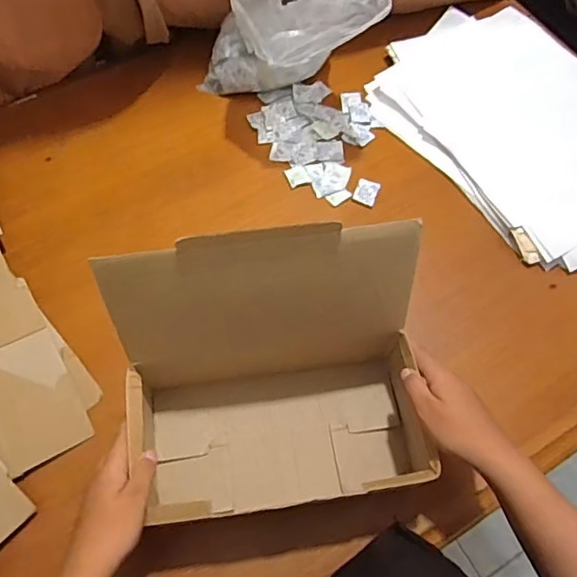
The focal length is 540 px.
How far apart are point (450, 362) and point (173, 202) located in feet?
1.34

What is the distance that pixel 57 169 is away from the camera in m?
0.74

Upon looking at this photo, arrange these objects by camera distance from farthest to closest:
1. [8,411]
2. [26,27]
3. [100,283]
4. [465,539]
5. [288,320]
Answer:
[465,539], [26,27], [8,411], [288,320], [100,283]

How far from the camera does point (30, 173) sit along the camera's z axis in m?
0.73

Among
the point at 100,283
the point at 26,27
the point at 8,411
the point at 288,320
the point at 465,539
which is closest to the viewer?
the point at 100,283

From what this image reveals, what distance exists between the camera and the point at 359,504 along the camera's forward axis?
1.834 feet

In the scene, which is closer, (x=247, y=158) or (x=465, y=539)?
(x=247, y=158)

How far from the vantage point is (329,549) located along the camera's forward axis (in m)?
0.55

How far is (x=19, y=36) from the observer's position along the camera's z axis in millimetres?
683

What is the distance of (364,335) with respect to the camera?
54.8 cm

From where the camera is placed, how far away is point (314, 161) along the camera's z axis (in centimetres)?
74.3

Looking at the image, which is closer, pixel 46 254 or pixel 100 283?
pixel 100 283

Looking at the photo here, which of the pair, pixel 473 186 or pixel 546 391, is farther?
pixel 473 186

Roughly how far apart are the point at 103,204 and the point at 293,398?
0.36m

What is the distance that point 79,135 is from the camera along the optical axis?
0.77 metres

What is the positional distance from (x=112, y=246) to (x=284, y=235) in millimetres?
353

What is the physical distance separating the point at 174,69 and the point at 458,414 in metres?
0.66

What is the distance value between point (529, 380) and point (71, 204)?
0.61 metres

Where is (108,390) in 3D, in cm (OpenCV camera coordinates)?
(-20.2, 11.5, 60.9)

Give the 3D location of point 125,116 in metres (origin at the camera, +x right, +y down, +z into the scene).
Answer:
(-0.237, -0.251, 0.790)

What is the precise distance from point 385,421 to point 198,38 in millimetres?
637

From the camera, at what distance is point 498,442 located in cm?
45.0

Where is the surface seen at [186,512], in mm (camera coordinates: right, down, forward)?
(-89, 196, 475)
